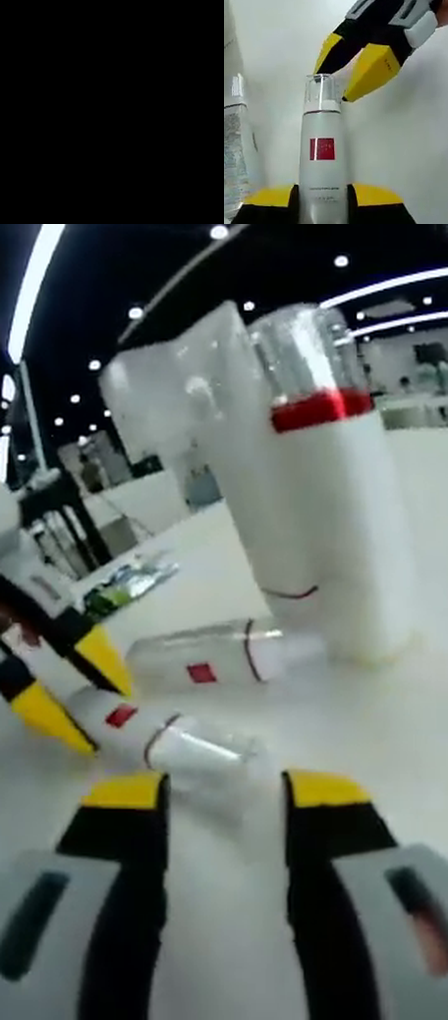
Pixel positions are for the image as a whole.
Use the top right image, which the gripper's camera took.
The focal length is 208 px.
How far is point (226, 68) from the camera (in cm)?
19.0
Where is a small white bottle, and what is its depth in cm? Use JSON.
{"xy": [321, 165], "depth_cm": 11.5}
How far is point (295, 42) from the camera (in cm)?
26.2
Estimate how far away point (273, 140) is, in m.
0.161
